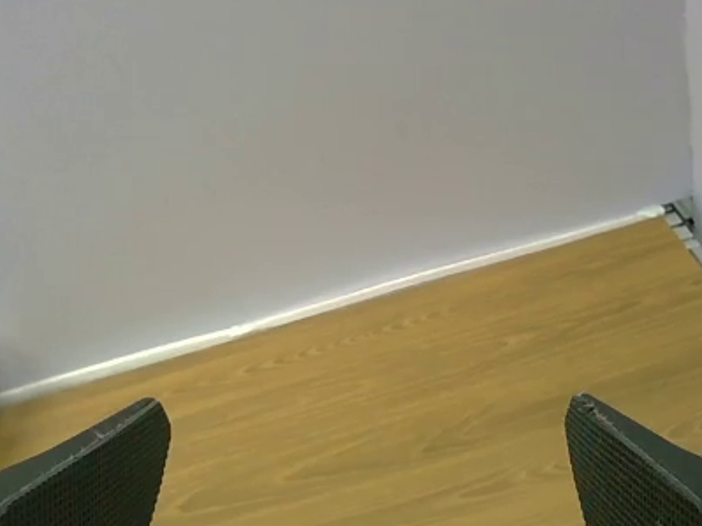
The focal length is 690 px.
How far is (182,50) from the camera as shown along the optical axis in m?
0.69

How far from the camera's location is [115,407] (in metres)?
0.81

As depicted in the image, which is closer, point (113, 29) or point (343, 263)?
point (113, 29)

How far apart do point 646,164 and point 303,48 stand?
0.39m

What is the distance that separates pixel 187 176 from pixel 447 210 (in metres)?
0.29

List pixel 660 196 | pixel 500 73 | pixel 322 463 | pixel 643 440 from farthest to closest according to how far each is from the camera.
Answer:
pixel 660 196 → pixel 500 73 → pixel 322 463 → pixel 643 440

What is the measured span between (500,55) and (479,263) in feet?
0.76

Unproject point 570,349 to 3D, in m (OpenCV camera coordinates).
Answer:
(0.210, 0.082, 0.646)

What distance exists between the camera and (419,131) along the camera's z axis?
28.99 inches

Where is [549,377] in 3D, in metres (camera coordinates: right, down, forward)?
(0.185, 0.106, 0.626)

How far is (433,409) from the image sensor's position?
641mm

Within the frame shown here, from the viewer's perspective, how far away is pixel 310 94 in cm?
71.3

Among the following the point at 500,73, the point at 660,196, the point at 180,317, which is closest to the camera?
the point at 500,73

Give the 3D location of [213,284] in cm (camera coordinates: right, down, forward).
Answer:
(-16.3, 2.6, 83.9)

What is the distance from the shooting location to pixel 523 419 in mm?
596

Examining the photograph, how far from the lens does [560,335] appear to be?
0.67m

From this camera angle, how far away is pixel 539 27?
67.9 cm

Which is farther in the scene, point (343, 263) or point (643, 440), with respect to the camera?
point (343, 263)

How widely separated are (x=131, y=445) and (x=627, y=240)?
0.71m

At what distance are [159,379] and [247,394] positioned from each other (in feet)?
0.46

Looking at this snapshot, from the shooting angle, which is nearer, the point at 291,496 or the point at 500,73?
the point at 291,496

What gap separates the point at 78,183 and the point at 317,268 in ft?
0.91

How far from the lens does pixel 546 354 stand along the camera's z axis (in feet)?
2.14
